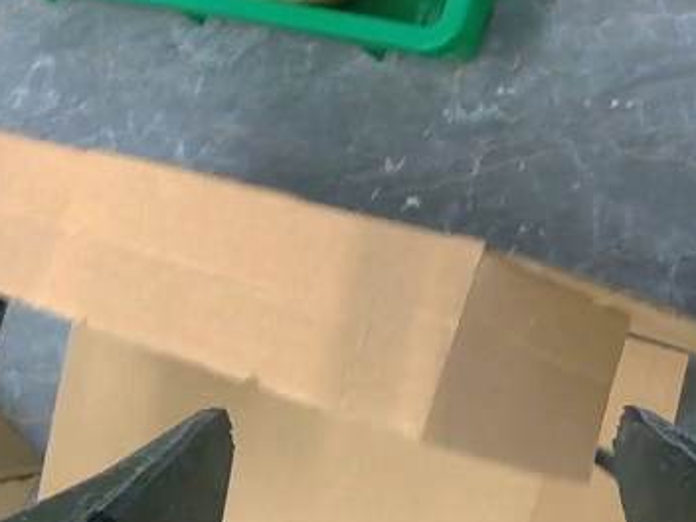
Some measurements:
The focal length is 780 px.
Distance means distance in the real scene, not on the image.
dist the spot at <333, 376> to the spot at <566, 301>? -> 3.1 inches
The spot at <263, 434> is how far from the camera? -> 18.0 inches
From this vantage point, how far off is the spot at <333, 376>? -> 9.0 inches
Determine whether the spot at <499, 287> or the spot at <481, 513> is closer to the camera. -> the spot at <499, 287>
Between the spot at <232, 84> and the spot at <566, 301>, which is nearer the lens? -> the spot at <566, 301>
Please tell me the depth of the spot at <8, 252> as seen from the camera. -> 11.6 inches
